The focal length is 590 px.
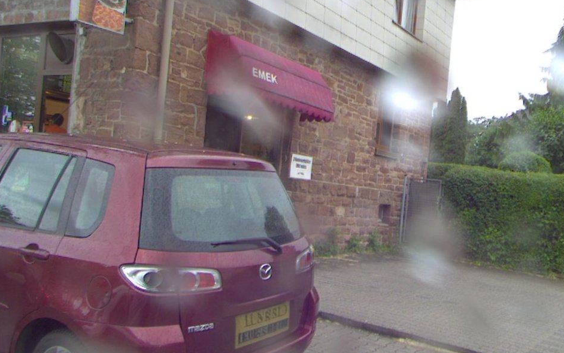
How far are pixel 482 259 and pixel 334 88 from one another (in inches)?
190

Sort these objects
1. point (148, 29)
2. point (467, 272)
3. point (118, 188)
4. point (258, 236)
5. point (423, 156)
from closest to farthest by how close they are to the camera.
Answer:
point (118, 188), point (258, 236), point (148, 29), point (467, 272), point (423, 156)

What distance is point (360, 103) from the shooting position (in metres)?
12.3

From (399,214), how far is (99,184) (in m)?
11.2

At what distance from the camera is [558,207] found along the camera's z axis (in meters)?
11.5

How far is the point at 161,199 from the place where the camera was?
10.2 feet

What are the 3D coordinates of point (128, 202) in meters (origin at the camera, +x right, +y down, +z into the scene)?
(-0.74, 0.13, 3.06)

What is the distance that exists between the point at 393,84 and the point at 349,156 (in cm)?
233

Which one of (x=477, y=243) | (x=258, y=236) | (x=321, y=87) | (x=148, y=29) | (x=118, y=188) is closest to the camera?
(x=118, y=188)

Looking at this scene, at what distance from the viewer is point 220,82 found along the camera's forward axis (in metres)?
8.65

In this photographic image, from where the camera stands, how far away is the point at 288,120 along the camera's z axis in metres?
10.6

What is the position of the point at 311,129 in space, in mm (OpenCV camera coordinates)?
(560, -839, 10991)

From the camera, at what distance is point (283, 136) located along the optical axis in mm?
10674

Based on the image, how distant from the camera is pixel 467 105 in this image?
38596 mm

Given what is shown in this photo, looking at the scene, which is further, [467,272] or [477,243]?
[477,243]

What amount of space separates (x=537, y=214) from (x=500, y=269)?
1.38 m

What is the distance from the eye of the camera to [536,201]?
38.7 ft

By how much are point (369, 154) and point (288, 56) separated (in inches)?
133

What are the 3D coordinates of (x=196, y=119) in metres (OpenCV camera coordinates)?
(-1.17, -0.77, 8.73)

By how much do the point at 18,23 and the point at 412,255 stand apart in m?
8.52

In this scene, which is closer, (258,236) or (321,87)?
(258,236)

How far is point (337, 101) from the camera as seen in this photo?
1162 cm

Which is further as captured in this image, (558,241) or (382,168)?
(382,168)
